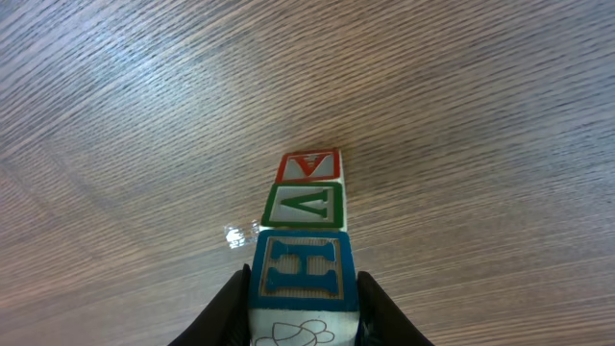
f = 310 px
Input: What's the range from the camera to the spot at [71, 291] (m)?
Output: ~0.240 m
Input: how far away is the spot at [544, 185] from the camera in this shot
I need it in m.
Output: ~0.159 m
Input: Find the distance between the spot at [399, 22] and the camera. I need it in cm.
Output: ~12.9 cm
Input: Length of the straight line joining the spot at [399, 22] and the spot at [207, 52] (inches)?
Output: ~3.4 in
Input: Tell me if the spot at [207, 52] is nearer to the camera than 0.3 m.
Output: yes
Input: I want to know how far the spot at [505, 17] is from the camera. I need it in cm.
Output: ~12.5 cm
